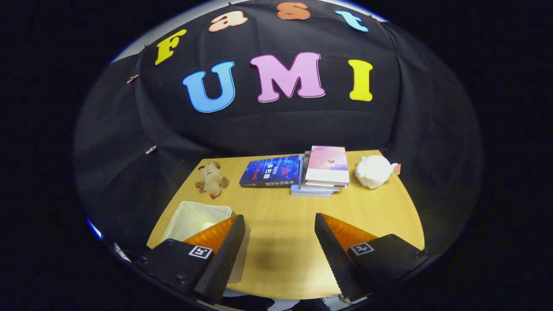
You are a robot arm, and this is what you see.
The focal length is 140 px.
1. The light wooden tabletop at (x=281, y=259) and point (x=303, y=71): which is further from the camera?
point (x=303, y=71)
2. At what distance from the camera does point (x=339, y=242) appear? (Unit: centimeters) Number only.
8.4
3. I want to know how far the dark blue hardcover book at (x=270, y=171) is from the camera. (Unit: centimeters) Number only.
62.4
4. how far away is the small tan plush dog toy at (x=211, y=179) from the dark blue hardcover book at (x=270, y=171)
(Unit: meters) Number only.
0.294
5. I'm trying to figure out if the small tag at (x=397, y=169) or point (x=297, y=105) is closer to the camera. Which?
small tag at (x=397, y=169)
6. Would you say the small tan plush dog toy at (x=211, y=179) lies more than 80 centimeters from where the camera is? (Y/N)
N
